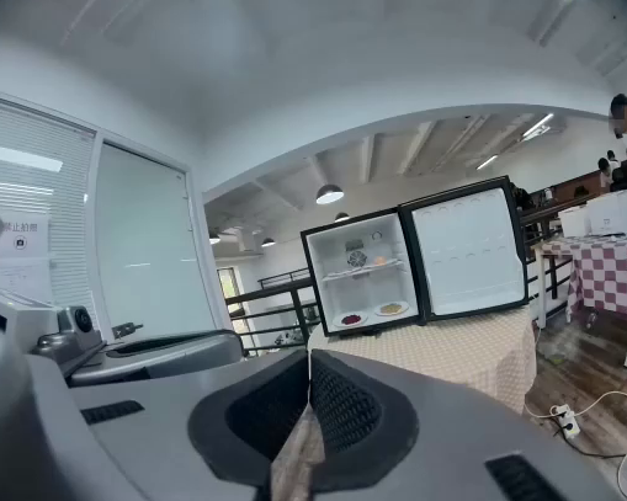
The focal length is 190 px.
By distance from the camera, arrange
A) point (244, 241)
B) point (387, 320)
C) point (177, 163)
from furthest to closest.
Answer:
point (244, 241) → point (177, 163) → point (387, 320)

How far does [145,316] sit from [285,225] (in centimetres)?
393.3

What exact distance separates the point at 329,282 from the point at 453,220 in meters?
0.629

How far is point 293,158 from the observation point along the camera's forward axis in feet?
5.784

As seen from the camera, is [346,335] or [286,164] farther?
[286,164]

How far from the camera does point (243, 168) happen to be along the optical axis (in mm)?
1765

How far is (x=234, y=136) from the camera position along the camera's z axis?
1832 mm

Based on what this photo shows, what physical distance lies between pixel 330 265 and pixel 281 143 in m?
1.393

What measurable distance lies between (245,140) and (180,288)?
1611mm

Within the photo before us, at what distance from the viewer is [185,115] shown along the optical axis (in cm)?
175.9

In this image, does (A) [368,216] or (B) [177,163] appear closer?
(A) [368,216]

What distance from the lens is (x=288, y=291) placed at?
1.710 metres

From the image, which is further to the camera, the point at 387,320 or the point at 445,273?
the point at 387,320

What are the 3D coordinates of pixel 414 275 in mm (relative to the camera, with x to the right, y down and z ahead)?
(390, 92, 666)

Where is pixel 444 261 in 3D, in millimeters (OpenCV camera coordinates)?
(469, 35, 593)

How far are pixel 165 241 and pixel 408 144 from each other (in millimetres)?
4814

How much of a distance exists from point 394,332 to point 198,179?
2.307 metres

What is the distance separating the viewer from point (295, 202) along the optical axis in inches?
183.40

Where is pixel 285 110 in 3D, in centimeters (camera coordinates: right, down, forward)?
(-28.8, -147.2, 169.8)

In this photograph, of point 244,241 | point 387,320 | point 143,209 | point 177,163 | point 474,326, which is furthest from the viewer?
point 244,241

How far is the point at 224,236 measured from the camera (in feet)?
15.331

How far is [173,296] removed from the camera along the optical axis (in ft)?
4.183

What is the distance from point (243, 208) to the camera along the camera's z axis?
14.993 ft
